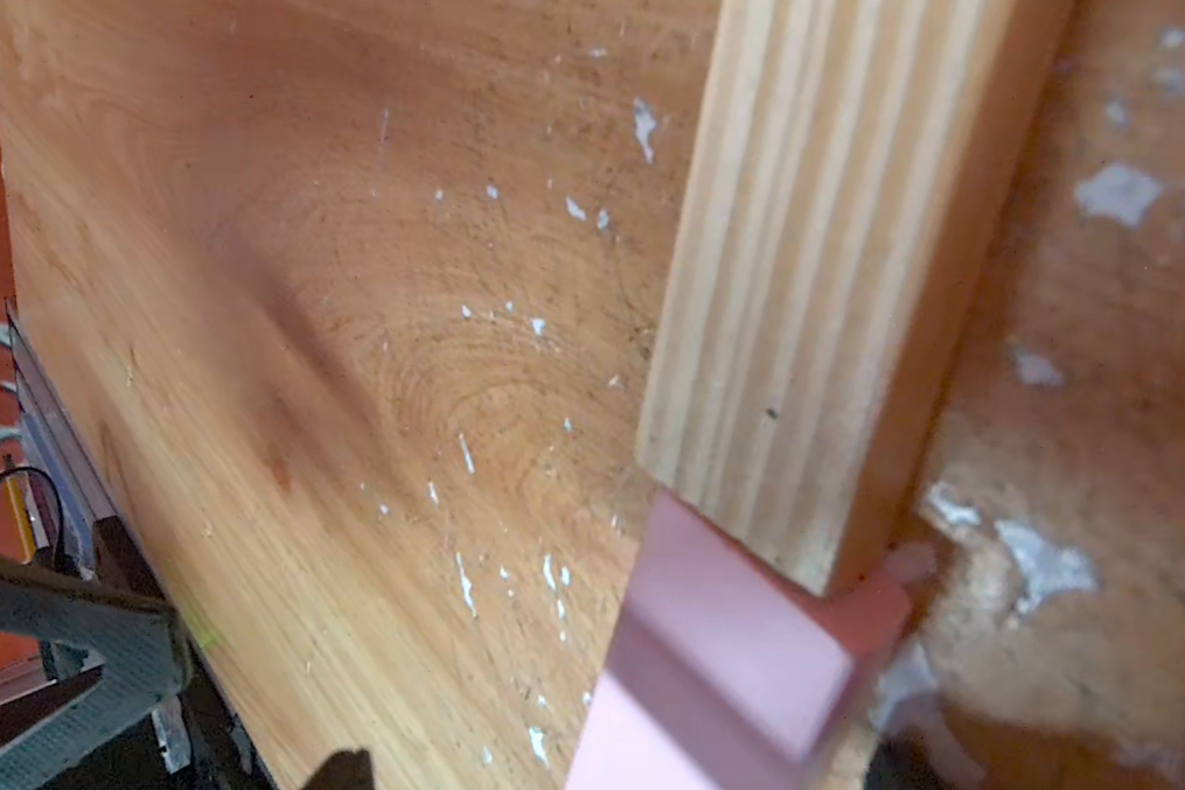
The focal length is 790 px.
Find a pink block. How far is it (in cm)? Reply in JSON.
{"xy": [737, 673], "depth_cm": 9.3}
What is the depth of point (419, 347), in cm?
16.0
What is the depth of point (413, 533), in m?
0.174
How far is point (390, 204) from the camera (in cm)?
16.0
